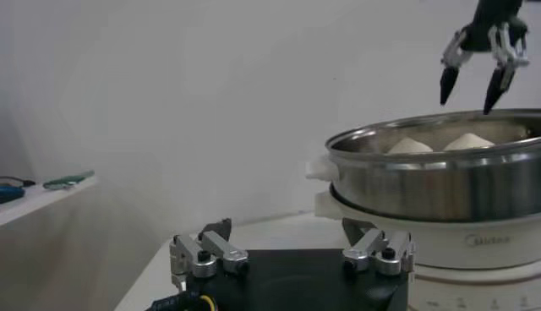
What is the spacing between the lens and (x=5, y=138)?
67.5 centimetres

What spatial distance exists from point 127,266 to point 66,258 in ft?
0.531

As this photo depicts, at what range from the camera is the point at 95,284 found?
2.460 feet

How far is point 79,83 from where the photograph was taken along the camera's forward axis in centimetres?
65.5

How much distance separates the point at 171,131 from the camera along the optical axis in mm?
680

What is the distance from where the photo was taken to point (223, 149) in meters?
0.690

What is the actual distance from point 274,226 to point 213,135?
0.875ft

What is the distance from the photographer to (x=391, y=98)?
677mm

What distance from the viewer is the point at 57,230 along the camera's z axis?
0.721 m

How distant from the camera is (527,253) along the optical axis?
27.4 centimetres

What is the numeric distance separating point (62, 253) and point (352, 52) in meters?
0.908

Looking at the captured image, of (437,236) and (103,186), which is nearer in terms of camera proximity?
(437,236)

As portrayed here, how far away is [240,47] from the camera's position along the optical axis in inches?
25.56

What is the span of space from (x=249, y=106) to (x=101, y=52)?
0.369 meters

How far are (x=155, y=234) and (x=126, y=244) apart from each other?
86 millimetres

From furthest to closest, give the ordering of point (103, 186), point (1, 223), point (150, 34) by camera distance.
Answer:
1. point (103, 186)
2. point (150, 34)
3. point (1, 223)

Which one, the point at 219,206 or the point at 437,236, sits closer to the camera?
the point at 437,236

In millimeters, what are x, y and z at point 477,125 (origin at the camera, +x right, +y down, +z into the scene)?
(335, -53, 451)

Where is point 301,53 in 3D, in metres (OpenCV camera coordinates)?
(0.066, -0.246, 0.654)

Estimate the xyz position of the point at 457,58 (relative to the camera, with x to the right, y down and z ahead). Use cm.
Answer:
(28.8, -15.5, 42.9)

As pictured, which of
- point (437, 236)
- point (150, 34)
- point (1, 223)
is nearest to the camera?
point (437, 236)

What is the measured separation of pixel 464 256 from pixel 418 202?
0.071m

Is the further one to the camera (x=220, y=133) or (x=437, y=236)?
(x=220, y=133)
